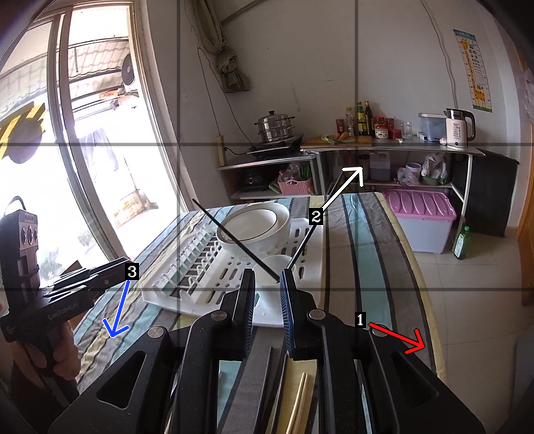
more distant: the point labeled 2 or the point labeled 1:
The point labeled 2.
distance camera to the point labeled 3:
30cm.
